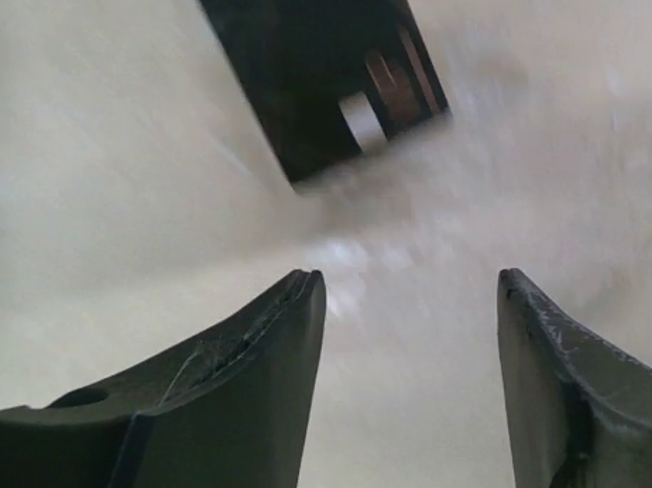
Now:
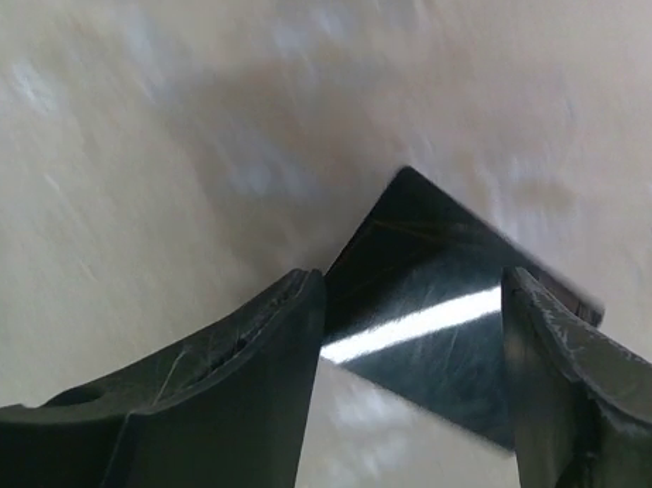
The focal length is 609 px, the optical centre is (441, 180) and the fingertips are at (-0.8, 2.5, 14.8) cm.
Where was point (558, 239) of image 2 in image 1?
[513, 116]
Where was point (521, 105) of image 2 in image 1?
out of view
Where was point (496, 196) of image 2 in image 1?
[454, 69]
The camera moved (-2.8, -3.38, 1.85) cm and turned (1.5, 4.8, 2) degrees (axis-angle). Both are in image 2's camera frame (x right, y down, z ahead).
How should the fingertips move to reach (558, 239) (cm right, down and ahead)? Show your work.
Same point in image 1: (513, 116)
Lens distortion: small
Without the rotation = (513, 116) rotated by (-1.5, -4.8, -2) degrees = (460, 131)
Shift in y = 131 - 239 = -108 px
Pixels from centre = 131 - 180 = -49 px
Depth = (focal length × move down - pixels from centre × move ahead) / shift = (609 × (-3.38) - (-49) × 1.85) / (-108) = (-2058.42 - (-90.65)) / (-108) = -1967.77 / (-108) = 18.2 cm
Right of the camera = (x - centre x) × depth / focal length = (558 - 441) × 18.2 / 609 = 3.5 cm
Down from the camera = (y - centre y) × depth / focal length = (239 - 180) × 18.2 / 609 = 1.8 cm
Offset = (right, down, depth) - fingertips = (3.5, 1.8, 18.2) - (-0.8, 2.5, 14.8) = (4.3, -0.7, 3.4) cm
Would closing now pinch that exact spot? no
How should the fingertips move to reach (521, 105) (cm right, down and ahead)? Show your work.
Same point in image 1: out of view, so can't triangulate
Depth ≈ 16.9 cm
Right of the camera = (x - centre x) × depth / focal length = (521 - 441) × 16.9 / 609 = 2.2 cm
Down from the camera = (y - centre y) × depth / focal length = (105 - 180) × 16.9 / 609 = -2.1 cm
Offset = (right, down, depth) - fingertips = (2.2, -2.1, 16.9) - (-0.8, 2.5, 14.8) = (3.0, -4.6, 2.1) cm
Would closing now pinch that exact spot? no
